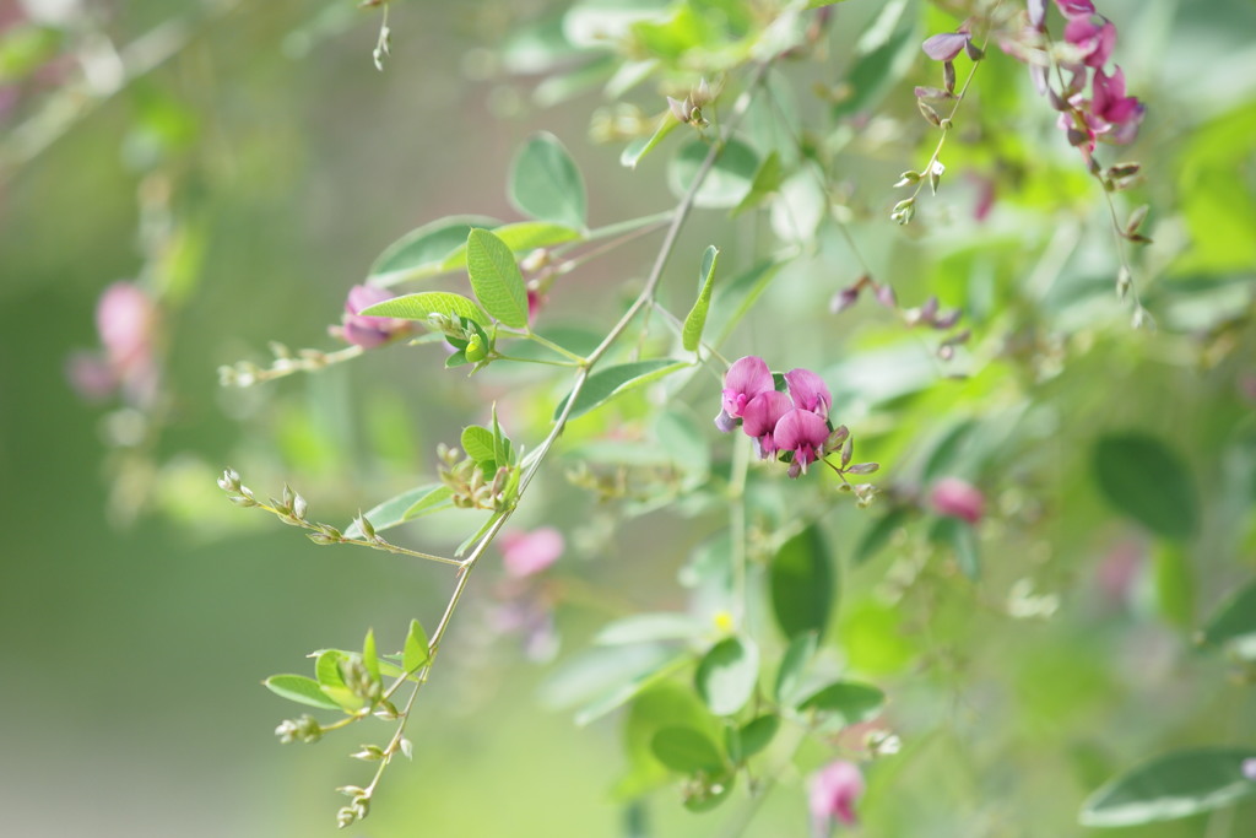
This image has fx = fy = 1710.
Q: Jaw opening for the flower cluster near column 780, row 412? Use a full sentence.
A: The width across the flower cluster near column 780, row 412 works out to 2.0 cm.
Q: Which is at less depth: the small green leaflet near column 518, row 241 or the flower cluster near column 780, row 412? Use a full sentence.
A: In this photo, of the small green leaflet near column 518, row 241 and the flower cluster near column 780, row 412, the one closer to the camera is the flower cluster.
